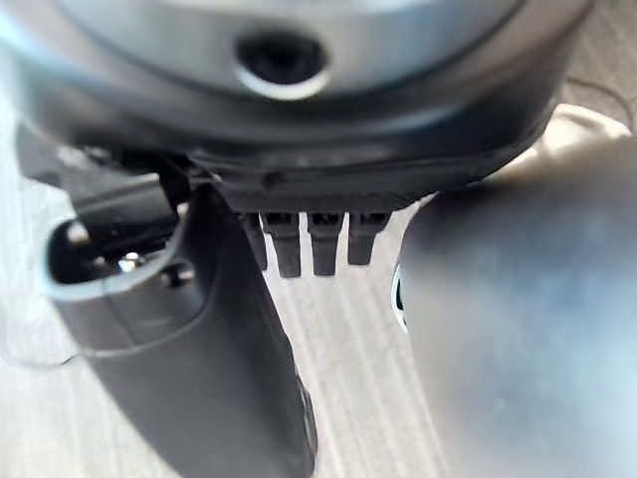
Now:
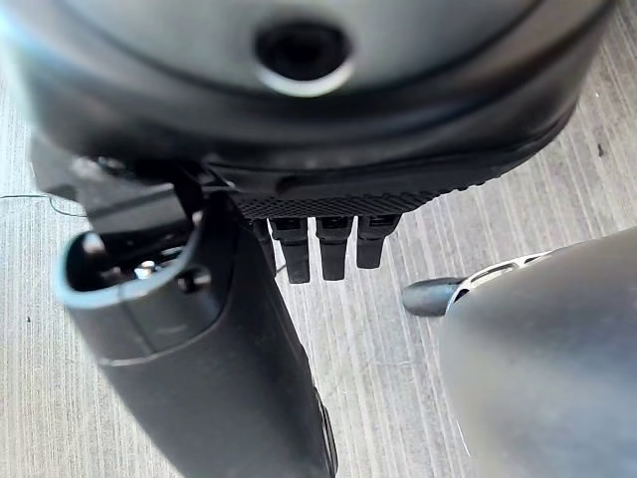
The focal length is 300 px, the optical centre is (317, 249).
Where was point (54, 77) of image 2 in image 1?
moved
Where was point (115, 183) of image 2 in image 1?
moved
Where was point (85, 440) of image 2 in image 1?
out of view
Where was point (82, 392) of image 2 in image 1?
out of view
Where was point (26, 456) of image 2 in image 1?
out of view
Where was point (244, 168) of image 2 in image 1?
on the gripper
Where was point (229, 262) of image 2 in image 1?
on the gripper
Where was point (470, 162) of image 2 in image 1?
on the gripper
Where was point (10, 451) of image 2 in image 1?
out of view
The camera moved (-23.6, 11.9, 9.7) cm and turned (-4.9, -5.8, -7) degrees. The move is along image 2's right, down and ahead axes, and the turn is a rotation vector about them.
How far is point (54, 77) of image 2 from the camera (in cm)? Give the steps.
Match in image 1: it moved, so can't triangulate
Depth by eye ≈ 4.3 cm
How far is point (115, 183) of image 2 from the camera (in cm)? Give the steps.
Match in image 1: it moved, so can't triangulate
Depth by eye ≈ 5.0 cm
